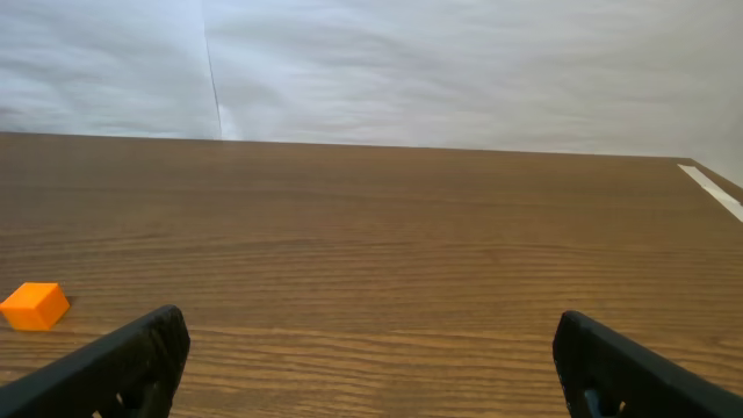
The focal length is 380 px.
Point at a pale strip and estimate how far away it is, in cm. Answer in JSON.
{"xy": [709, 189], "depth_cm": 55.9}
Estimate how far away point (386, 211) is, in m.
0.47
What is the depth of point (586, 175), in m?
0.58
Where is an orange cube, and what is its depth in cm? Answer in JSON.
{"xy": [34, 307], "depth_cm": 28.7}
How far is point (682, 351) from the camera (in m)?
0.31
